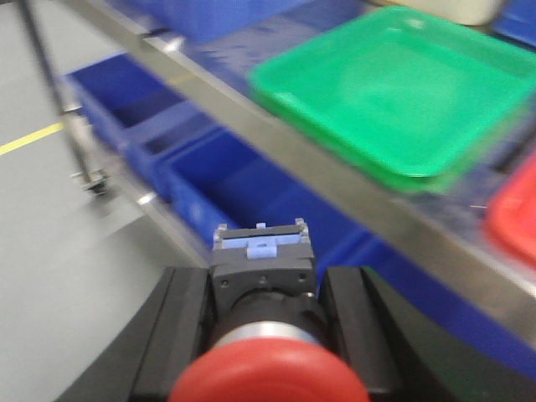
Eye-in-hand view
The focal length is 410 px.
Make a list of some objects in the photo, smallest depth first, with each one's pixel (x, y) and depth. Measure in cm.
- red plastic tray: [511, 219]; 34.9 cm
- green plastic tray: [409, 98]; 51.5 cm
- blue plastic bin: [517, 21]; 60.0 cm
- blue plastic bin: [147, 155]; 93.3 cm
- blue plastic bin: [219, 179]; 107.4 cm
- blue plastic bin: [123, 103]; 130.5 cm

